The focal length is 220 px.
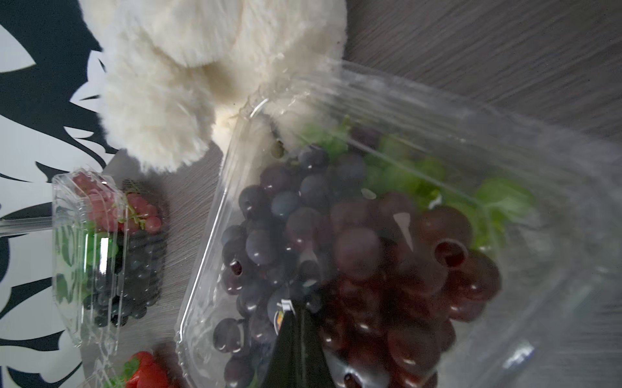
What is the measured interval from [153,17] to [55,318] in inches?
35.08

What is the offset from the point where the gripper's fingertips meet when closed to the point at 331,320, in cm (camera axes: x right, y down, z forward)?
(1.4, 0.1, 0.0)

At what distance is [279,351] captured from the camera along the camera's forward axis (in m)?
0.070

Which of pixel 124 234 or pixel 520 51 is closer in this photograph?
pixel 520 51

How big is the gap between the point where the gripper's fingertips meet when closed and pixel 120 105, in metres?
0.116

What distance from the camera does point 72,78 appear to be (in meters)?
0.282

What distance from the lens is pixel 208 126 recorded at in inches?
4.44

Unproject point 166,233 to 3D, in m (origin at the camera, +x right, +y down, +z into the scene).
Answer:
(-0.189, 0.049, 0.308)

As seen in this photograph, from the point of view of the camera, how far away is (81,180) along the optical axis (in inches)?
11.13

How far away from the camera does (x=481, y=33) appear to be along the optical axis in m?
0.121

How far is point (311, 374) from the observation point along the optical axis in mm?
60

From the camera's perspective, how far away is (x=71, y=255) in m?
0.287

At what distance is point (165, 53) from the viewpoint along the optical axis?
0.093 metres

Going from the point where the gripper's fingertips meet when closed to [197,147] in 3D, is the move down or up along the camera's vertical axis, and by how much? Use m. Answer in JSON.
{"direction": "up", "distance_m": 0.073}

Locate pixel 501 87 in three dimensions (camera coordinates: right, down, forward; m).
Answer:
(0.109, -0.055, 0.117)

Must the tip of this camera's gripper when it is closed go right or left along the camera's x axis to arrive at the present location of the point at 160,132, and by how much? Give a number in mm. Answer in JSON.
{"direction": "left", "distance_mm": 63}

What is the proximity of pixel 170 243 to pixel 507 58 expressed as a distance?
1.234 ft

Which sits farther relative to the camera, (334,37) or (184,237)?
(184,237)

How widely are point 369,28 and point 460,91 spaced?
0.073m

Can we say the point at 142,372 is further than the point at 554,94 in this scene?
Yes

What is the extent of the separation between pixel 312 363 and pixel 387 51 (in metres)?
0.169

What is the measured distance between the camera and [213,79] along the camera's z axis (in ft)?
0.397

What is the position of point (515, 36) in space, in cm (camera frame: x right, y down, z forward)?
(11.3, -7.8, 11.4)

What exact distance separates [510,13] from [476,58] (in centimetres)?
2.2

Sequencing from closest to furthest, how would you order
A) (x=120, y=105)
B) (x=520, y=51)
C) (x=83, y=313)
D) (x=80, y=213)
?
(x=120, y=105), (x=520, y=51), (x=80, y=213), (x=83, y=313)

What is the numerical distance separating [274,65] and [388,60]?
0.079 meters

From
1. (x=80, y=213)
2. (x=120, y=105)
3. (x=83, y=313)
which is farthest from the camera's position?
(x=83, y=313)
